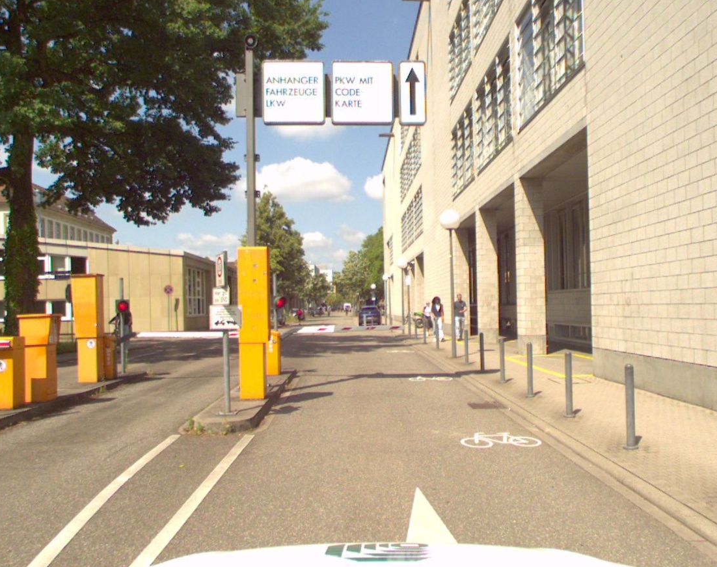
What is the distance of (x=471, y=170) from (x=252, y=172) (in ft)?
56.3

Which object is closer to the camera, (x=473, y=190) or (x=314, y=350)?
(x=314, y=350)

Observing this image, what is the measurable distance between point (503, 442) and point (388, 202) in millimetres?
67096

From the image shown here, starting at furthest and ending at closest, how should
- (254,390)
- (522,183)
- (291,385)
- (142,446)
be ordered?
(522,183) > (291,385) > (254,390) > (142,446)

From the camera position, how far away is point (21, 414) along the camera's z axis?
28.7 ft

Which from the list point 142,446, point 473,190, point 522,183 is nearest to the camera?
point 142,446

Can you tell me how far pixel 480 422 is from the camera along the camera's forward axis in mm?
8039

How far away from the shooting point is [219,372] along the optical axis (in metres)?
14.6

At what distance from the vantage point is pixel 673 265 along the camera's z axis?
29.3 ft

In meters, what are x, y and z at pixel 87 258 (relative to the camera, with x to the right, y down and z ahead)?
(-16.01, -1.43, 37.69)

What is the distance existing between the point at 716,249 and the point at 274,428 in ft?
19.6

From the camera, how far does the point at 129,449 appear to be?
21.8 ft

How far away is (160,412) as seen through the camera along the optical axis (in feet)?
29.8

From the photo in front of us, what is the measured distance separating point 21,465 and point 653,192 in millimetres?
9018

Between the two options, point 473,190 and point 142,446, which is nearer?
point 142,446

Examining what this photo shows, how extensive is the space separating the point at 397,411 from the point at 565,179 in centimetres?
1097

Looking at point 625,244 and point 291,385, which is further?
point 291,385

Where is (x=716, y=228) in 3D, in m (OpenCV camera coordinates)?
(4.53, -0.68, 7.93)

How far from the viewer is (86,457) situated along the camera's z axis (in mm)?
6373

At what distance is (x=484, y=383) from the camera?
1163 centimetres

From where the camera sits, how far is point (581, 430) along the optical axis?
7216 millimetres

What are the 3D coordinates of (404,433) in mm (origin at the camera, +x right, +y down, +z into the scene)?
(543, 1737, 7295)

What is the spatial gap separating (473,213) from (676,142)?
14532mm
